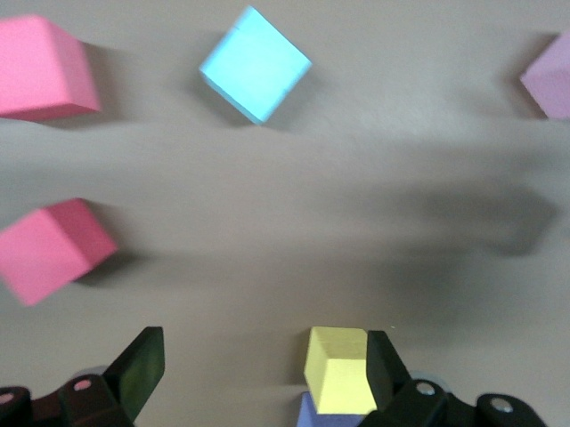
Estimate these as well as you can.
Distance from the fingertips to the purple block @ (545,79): 375 mm.
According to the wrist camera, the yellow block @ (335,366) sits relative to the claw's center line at 93 mm down.
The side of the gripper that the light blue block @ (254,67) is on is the left.
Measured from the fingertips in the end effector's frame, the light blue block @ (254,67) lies 16 mm to the left, 169 mm up and 116 mm forward.
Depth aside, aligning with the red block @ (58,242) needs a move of 170 mm to the left and 33 mm up.
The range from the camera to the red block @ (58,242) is 268 mm.
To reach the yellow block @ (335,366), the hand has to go right.
